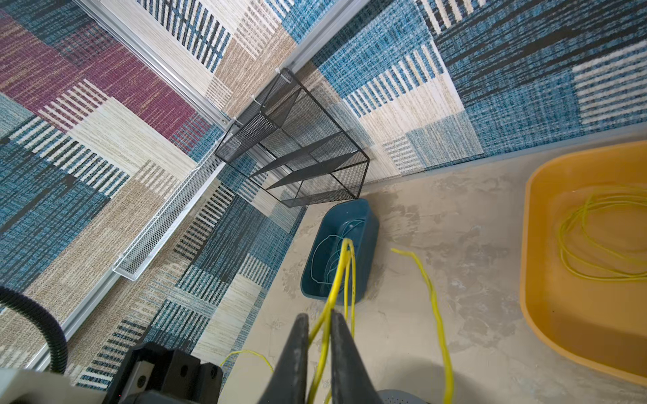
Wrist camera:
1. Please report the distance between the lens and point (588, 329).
0.254 meters
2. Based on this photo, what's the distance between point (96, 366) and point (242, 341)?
0.358 meters
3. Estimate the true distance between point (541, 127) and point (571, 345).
0.337 meters
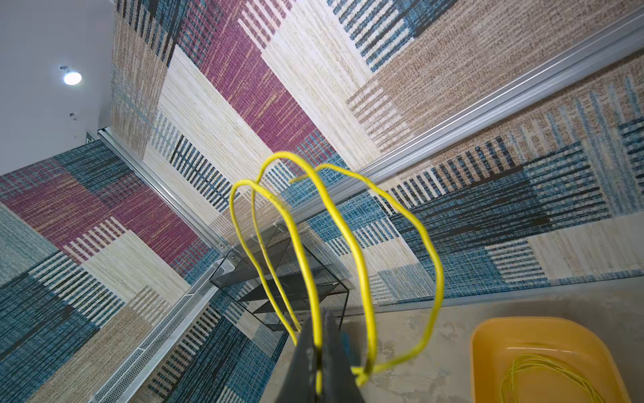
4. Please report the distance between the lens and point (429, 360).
0.488 meters
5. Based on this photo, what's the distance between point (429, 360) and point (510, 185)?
0.372 meters
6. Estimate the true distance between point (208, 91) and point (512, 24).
0.534 meters
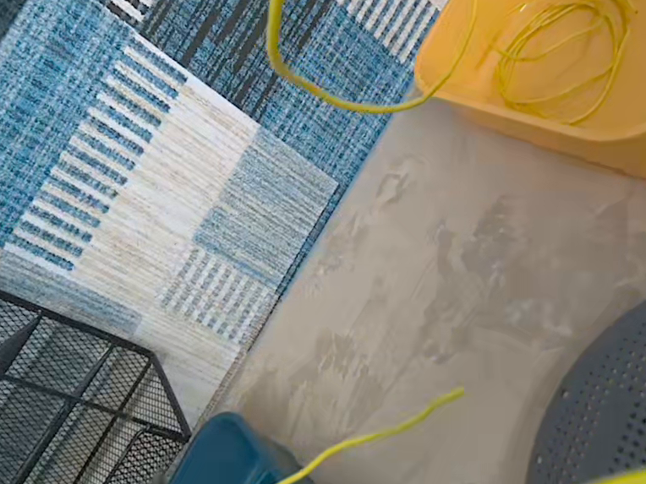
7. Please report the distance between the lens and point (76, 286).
0.537 meters
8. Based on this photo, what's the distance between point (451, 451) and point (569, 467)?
0.132 meters
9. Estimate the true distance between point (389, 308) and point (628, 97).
0.228 meters
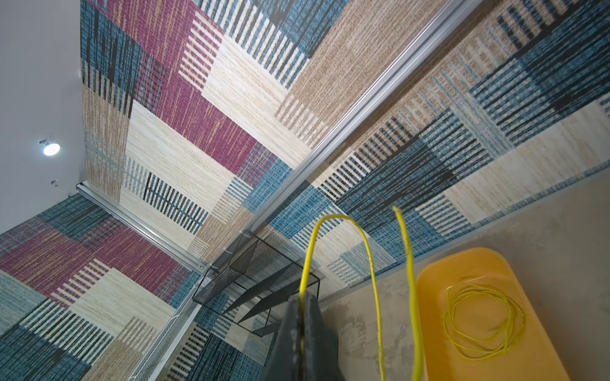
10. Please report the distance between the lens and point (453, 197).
0.492 meters
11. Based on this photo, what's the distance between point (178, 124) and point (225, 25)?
0.262 meters
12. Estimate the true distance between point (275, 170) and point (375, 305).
0.433 meters
